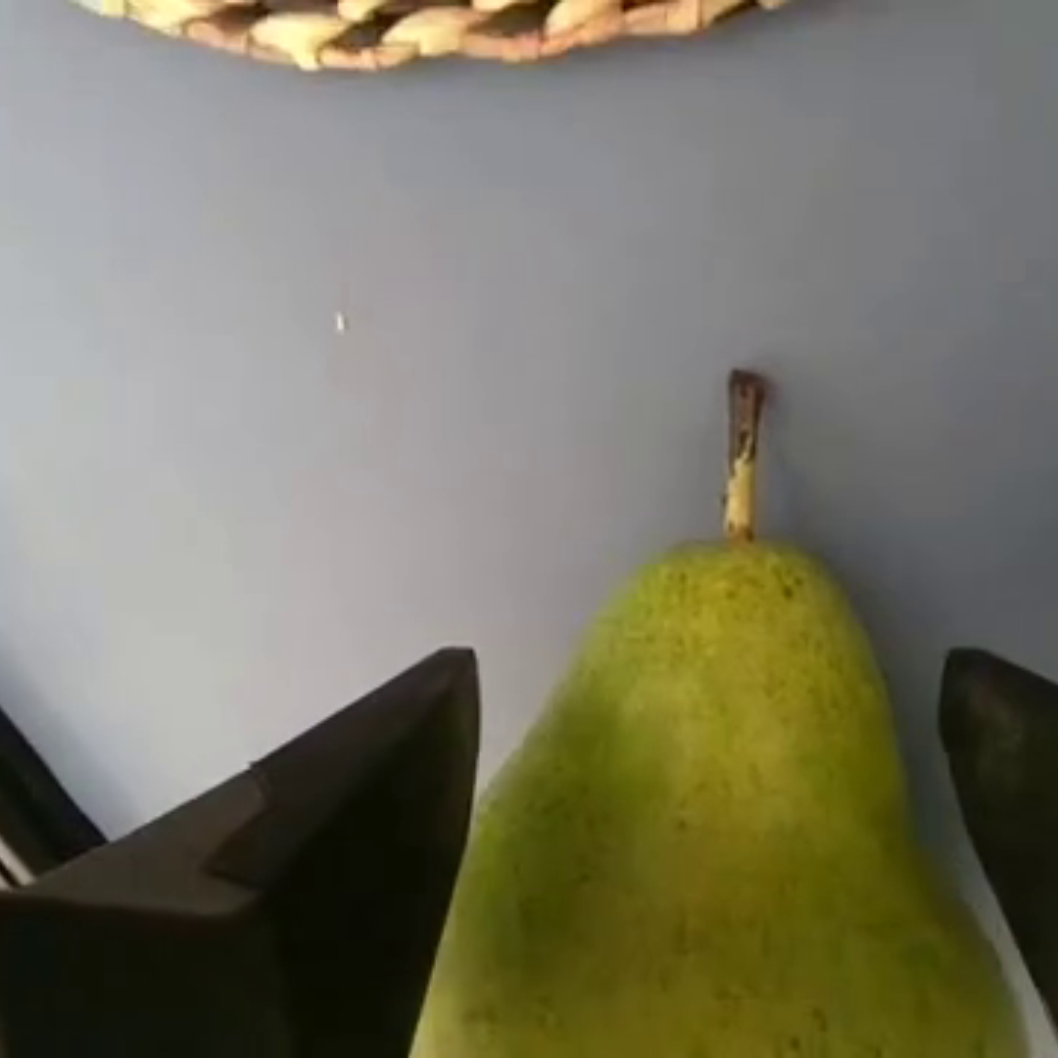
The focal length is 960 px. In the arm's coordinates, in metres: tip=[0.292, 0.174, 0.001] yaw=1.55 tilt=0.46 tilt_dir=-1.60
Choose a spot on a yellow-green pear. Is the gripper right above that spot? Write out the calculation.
Yellow-green pear: pixel (727, 794)
Spot straight below the gripper: (715, 703)
Offset right in the picture ≈ 0.010 m
Offset up in the picture ≈ 0.004 m
Picture right, in the arm's axes = (cos(yaw), sin(yaw)) = (cos(1.55), sin(1.55)) = (0.021, 1.000)
Picture up, in the arm's axes = (-sin(yaw), cos(yaw)) = (-1.000, 0.021)
Move = offset right × picture right + offset up × picture up = 0.010 × (0.021, 1.000) + 0.004 × (-1.000, 0.021) = (-0.004, 0.010) m
New position = tip + move = (0.292, 0.174) + (-0.004, 0.010) = (0.288, 0.184) m
Length of the move = √((-0.004)² + 0.010²) = 0.011 m
Lined up (within 0.02 m)? 0.011 < 0.02, so yes
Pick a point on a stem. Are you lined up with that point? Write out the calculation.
Stem: pixel (742, 442)
Spot straight below the gripper: (715, 703)
Offset right in the picture ≈ -0.002 m
Offset up in the picture ≈ 0.029 m
Picture right, in the arm's axes = (cos(yaw), sin(yaw)) = (cos(1.55), sin(1.55)) = (0.021, 1.000)
Picture up, in the arm's axes = (-sin(yaw), cos(yaw)) = (-1.000, 0.021)
Move = offset right × picture right + offset up × picture up = -0.002 × (0.021, 1.000) + 0.029 × (-1.000, 0.021) = (-0.029, -0.001) m
New position = tip + move = (0.292, 0.174) + (-0.029, -0.001) = (0.263, 0.173) m
Length of the move = √((-0.029)² + (-0.001)²) = 0.029 m
Lined up (within 0.02 m)? 0.029 ≥ 0.02, so no
